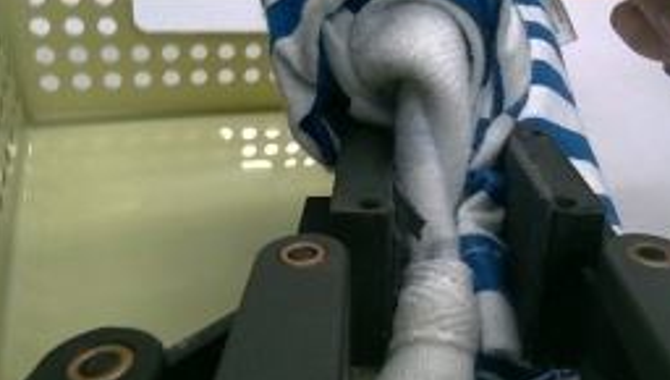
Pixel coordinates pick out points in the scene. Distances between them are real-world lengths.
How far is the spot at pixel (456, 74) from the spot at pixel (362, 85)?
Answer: 1.6 centimetres
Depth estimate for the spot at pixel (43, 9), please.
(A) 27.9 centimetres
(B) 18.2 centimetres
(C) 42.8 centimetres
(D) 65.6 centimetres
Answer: (A) 27.9 centimetres
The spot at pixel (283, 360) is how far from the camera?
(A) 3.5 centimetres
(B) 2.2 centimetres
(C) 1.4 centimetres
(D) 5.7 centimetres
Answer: (D) 5.7 centimetres
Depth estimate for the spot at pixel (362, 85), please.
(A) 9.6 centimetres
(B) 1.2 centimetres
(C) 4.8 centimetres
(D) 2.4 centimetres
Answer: (A) 9.6 centimetres
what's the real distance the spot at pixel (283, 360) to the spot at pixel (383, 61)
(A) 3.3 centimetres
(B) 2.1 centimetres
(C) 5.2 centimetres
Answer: (C) 5.2 centimetres
